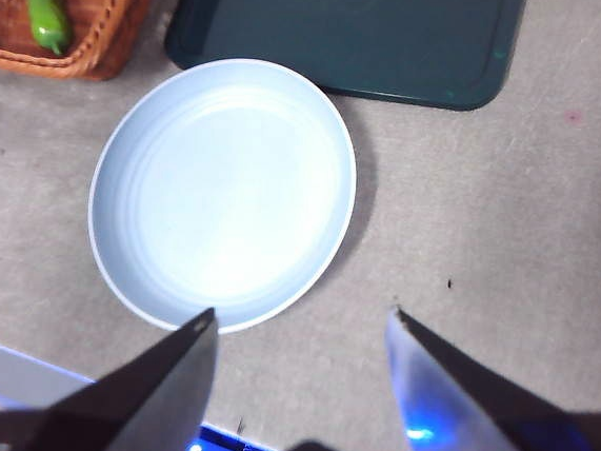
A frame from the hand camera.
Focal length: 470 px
how far should the hand go to the side and up or down to be in front of the pepper
Use cm.
=> left by 21.2 cm / up by 8.7 cm
left shift needed to align gripper with the plate at pixel (223, 184)?
=> yes
How far is the pepper beyond where the jaws currently end, along the gripper axis, in cm?
=> 32.0 cm
